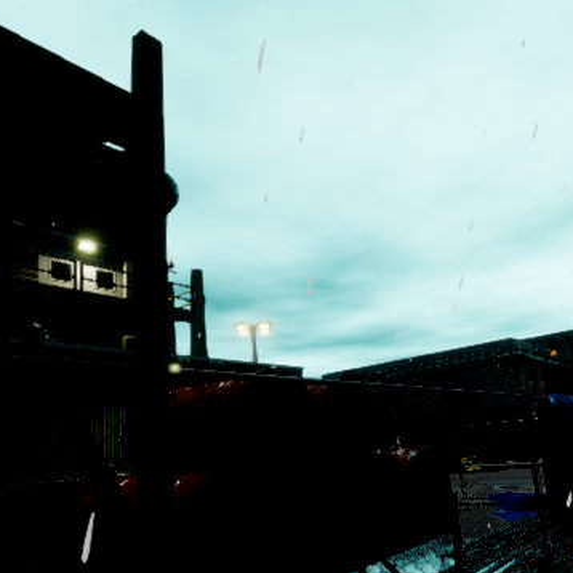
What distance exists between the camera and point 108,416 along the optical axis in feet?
35.5

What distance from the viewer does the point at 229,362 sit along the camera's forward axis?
13094 millimetres

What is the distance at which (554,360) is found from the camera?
52.4 metres

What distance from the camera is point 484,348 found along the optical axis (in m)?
43.8

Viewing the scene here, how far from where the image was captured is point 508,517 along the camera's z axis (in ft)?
47.8

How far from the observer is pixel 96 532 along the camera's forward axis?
2664 millimetres

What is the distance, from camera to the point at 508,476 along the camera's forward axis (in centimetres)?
3053

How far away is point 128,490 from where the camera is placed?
2.74 metres

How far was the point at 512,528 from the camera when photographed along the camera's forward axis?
1268 centimetres
